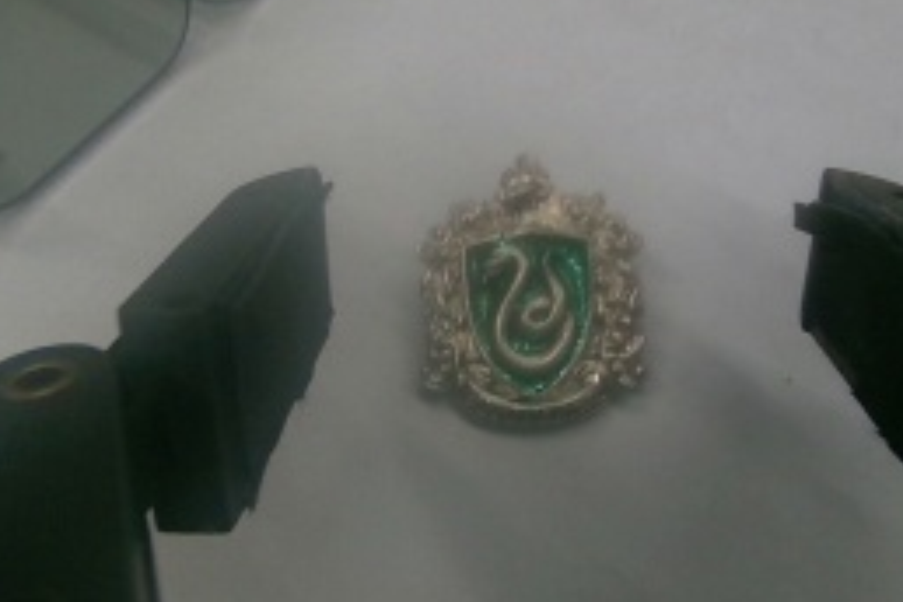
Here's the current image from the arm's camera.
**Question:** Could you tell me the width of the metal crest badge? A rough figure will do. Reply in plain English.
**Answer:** Looks like 34 millimeters.

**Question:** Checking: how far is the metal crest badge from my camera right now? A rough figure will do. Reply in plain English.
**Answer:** Roughly 118 millimeters.

